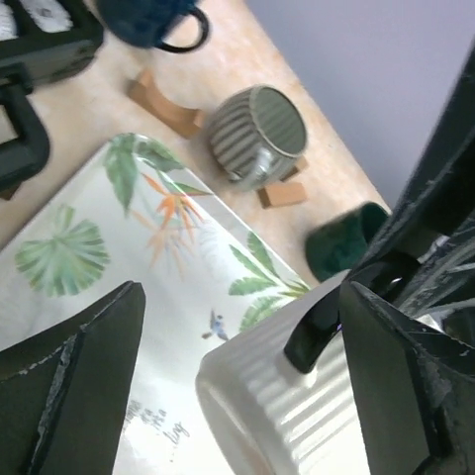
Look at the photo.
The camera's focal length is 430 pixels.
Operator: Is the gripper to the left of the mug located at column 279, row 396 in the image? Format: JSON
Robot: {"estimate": true}
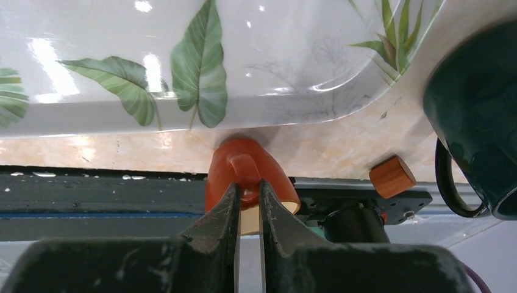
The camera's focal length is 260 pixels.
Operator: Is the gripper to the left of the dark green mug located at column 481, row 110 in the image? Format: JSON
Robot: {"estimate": true}
